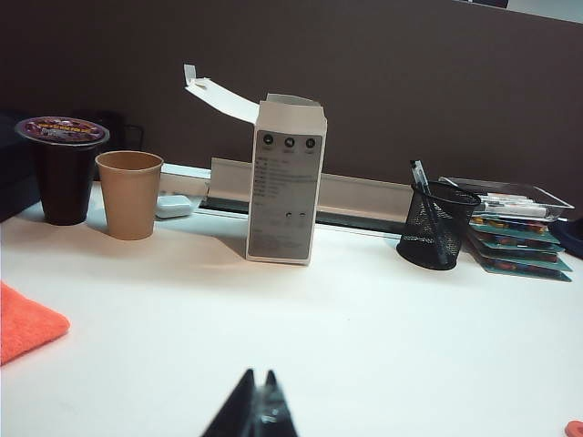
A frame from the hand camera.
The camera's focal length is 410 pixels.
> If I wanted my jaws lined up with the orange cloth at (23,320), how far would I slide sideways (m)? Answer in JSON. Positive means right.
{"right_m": -0.220}
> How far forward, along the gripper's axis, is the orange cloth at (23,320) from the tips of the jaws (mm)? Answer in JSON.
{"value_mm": 191}
